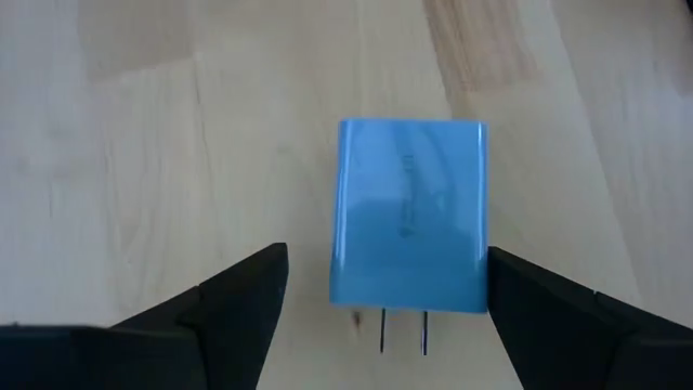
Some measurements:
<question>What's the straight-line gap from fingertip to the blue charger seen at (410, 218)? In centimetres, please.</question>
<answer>2.0 centimetres.</answer>
